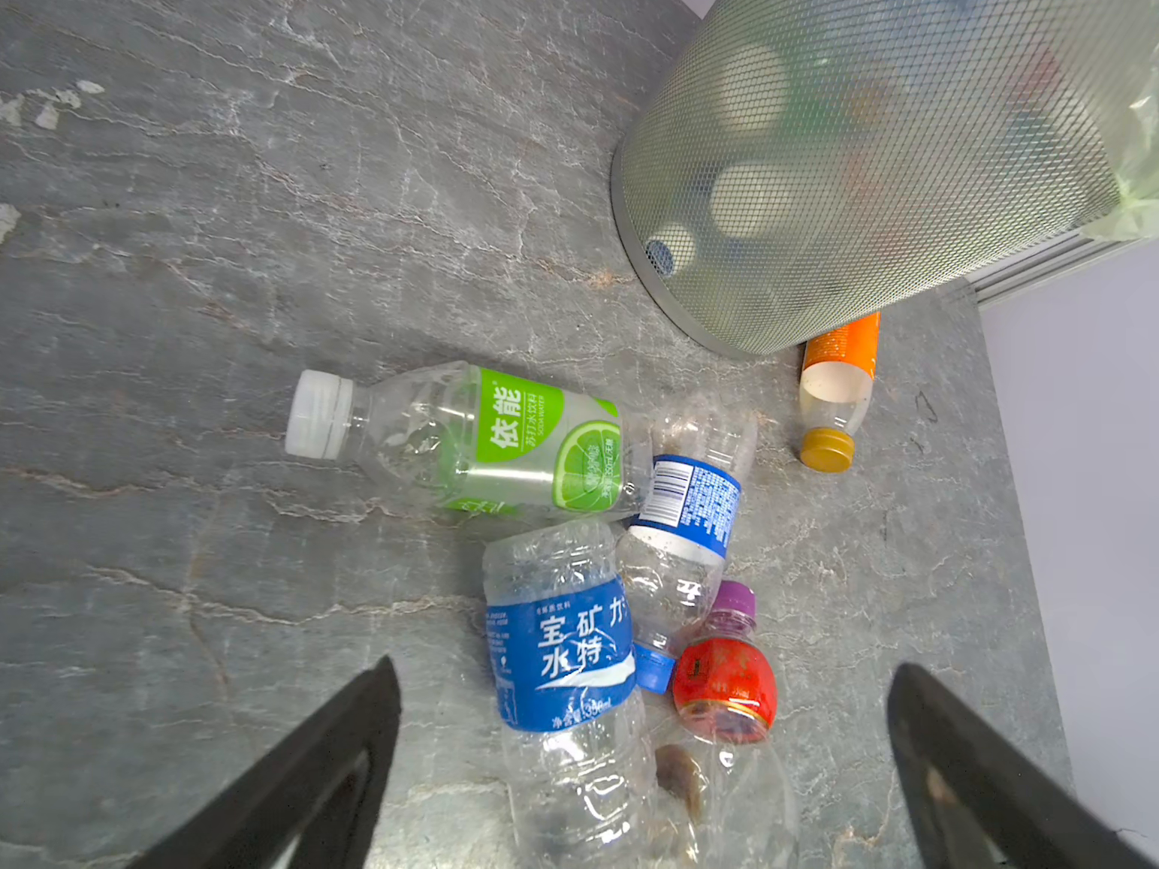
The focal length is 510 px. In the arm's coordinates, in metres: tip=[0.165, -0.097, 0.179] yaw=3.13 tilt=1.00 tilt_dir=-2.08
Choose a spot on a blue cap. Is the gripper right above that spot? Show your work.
Blue cap: pixel (653, 664)
Going straight down, the gripper lands at: (389, 657)
Error right in the image ≈ 0.122 m
Error up in the image ≈ -0.007 m
Image right, in the arm's axes = (cos(yaw), sin(yaw)) = (cos(3.13), sin(3.13)) = (-1.000, 0.012)
Image up, in the arm's axes = (-sin(yaw), cos(yaw)) = (-0.012, -1.000)
Move = error right × image right + error up × image up = 0.122 × (-1.000, 0.012) + (-0.007) × (-0.012, -1.000) = (-0.122, 0.008) m
Target = tip + move = (0.165, -0.097) + (-0.122, 0.008) = (0.043, -0.089) m
Distance to move = √((-0.122)² + 0.008²) = 0.122 m
Lined up (within 0.02 m)? 0.122 ≥ 0.02, so no
